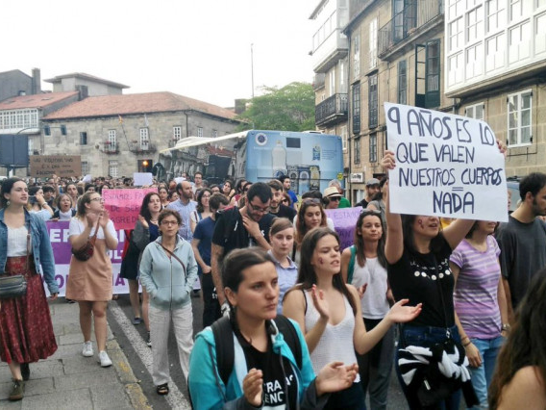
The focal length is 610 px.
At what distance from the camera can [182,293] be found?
19.0ft

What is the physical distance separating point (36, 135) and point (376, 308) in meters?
72.8

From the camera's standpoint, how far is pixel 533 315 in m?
2.13

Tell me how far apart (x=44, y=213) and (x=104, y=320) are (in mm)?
3704

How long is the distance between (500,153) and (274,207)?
405cm

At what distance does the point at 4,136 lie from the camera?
795 inches

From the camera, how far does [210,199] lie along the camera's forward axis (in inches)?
302

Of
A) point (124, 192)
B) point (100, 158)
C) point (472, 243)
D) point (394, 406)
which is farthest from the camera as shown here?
point (100, 158)

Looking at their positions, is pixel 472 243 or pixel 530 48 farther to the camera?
pixel 530 48

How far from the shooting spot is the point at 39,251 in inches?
232

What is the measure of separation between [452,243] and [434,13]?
20298mm

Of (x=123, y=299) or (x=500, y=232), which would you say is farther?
(x=123, y=299)

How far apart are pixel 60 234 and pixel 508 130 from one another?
1351 cm

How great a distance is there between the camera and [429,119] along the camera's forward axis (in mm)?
3773

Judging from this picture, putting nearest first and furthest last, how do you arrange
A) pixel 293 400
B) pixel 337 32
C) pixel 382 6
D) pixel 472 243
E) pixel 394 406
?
1. pixel 293 400
2. pixel 472 243
3. pixel 394 406
4. pixel 382 6
5. pixel 337 32

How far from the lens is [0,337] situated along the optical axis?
5.58 m

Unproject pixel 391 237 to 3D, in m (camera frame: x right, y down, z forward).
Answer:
(0.69, 0.19, 3.54)

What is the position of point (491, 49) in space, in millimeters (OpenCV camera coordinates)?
(6442, -4576, 17704)

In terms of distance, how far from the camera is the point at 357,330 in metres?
3.61

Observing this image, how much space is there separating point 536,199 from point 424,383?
173cm

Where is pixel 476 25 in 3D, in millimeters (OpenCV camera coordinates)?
(6270, -5532, 18558)

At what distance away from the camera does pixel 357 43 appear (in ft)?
108
